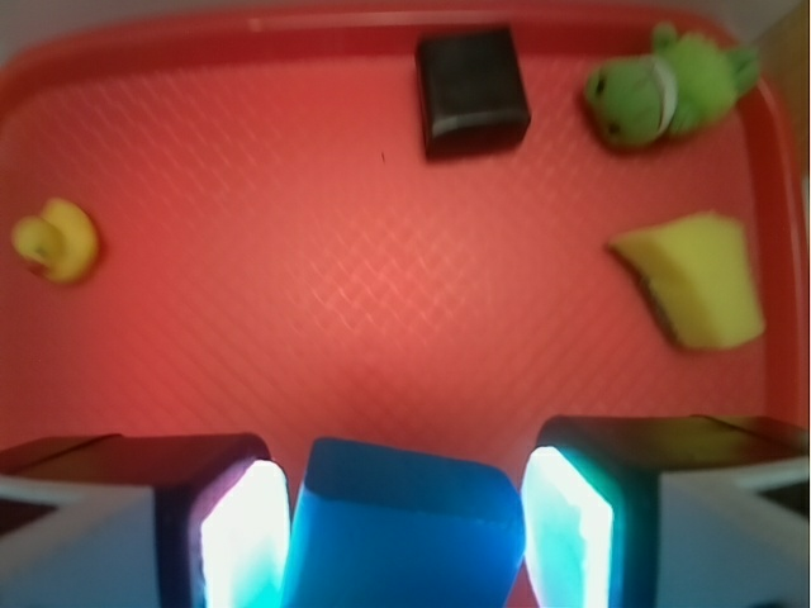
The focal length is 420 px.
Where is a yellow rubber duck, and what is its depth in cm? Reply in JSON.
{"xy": [57, 240], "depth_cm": 16.3}
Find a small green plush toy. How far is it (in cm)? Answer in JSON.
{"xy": [674, 91], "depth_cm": 15.5}
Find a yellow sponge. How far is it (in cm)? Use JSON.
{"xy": [691, 260], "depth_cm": 15.4}
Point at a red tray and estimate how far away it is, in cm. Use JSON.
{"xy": [302, 281], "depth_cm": 18.3}
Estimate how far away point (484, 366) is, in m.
0.18
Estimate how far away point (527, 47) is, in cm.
18.1
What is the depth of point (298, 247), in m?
0.18
